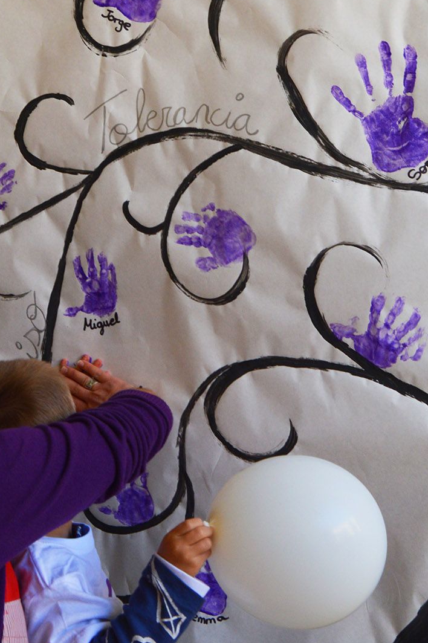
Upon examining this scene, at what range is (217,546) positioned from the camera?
1.11m

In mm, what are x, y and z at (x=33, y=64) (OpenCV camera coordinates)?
(-281, -402, 1351)

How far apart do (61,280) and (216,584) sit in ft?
1.66

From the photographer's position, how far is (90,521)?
1.41 meters

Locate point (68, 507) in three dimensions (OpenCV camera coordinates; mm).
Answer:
(-159, 201, 981)

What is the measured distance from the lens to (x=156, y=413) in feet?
3.91

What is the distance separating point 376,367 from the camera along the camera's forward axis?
4.18 feet

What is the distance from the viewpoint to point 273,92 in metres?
1.27

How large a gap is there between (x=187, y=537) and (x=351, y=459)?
0.31 meters

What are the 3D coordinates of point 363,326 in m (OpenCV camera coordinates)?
(0.21, 0.00, 1.27)

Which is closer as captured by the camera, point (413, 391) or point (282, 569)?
point (282, 569)

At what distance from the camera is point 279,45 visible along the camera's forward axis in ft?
4.12

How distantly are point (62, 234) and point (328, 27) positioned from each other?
0.50m

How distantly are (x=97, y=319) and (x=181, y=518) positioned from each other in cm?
32

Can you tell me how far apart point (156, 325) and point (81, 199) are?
23 cm

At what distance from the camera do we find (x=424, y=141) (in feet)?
4.04

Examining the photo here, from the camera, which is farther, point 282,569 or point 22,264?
point 22,264

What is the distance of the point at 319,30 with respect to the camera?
4.07ft

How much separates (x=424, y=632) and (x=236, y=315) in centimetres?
50

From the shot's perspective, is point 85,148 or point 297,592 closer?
point 297,592

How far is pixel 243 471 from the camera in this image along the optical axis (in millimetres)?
1156
